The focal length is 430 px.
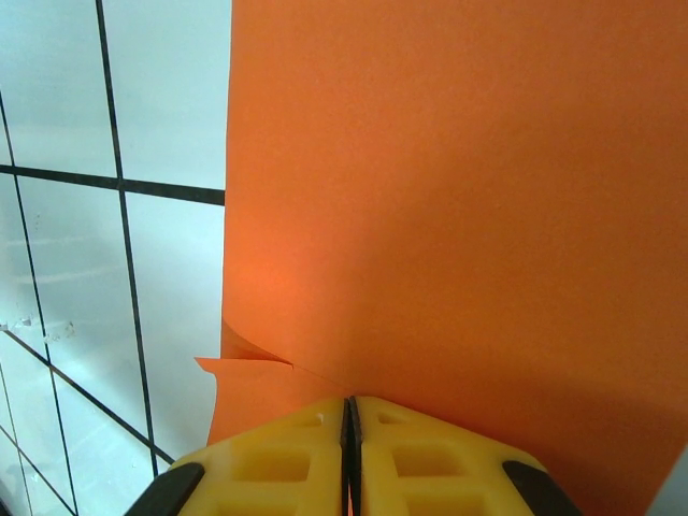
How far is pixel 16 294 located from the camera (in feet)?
0.757

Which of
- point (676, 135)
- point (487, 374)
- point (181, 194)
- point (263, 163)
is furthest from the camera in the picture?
point (181, 194)

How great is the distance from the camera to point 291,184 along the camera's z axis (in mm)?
90

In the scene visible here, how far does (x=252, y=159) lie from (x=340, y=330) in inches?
1.69

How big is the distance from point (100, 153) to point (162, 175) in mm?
37

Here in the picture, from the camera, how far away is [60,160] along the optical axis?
0.161 metres

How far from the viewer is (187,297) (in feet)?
0.414

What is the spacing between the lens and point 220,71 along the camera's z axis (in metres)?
0.098

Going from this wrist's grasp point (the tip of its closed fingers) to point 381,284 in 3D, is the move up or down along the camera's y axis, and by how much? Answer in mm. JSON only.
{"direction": "up", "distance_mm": 30}

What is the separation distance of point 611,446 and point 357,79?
7.3cm

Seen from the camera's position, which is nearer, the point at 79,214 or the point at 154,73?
the point at 154,73

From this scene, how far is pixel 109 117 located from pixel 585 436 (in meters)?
0.149

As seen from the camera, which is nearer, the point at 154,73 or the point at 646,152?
the point at 646,152

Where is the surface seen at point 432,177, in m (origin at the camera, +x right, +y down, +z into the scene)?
(0.015, -0.014, 0.071)

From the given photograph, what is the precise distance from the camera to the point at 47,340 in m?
0.214

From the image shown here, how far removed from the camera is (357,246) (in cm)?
8.3

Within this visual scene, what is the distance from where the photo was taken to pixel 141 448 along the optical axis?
17.0cm

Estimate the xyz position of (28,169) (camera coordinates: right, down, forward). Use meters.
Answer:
(-0.137, -0.041, 0.183)

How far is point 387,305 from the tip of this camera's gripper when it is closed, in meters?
0.029

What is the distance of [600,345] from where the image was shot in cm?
6.1

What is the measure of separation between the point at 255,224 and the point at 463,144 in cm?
5.3

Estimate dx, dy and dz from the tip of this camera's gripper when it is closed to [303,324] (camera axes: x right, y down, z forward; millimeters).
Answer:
(-11, -20, 4)

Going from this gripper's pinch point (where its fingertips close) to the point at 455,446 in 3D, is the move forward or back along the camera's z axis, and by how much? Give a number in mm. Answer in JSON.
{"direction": "back", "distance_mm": 25}

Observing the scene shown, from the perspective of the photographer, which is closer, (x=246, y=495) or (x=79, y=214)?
(x=246, y=495)

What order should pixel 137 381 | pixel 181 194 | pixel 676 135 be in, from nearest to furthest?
1. pixel 676 135
2. pixel 181 194
3. pixel 137 381

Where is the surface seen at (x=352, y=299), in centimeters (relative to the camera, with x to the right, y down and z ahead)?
(0.2, 0.8, 8.7)
